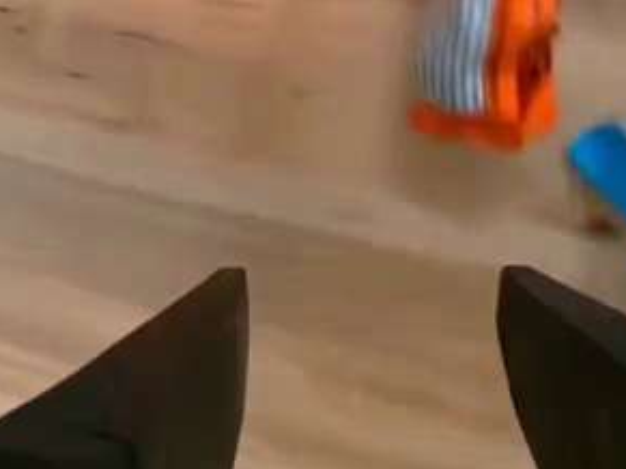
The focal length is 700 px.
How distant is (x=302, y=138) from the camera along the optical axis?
0.171 m

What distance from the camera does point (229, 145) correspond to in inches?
6.83

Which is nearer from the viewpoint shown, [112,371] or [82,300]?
[112,371]

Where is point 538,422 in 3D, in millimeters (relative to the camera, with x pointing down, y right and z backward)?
(25, 30, -94)

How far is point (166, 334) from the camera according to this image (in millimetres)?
82

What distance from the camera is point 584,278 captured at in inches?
6.49

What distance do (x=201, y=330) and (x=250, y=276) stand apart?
0.092 m

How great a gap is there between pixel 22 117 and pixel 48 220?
28 mm

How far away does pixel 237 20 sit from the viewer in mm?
171

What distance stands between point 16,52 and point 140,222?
0.056 metres

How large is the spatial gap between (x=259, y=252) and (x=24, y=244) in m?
0.062

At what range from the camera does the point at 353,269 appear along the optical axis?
17.2 cm

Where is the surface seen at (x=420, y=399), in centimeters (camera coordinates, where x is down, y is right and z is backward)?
(3.9, 2.6, -17.1)

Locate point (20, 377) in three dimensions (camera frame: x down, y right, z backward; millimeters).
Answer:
(37, -76, -184)

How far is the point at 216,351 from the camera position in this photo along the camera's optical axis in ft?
0.271

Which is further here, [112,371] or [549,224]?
[549,224]

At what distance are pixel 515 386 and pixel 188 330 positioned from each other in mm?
48

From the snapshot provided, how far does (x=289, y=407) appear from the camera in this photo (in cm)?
17.6

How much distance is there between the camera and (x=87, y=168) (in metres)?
0.178

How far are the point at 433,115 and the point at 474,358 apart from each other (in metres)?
0.059
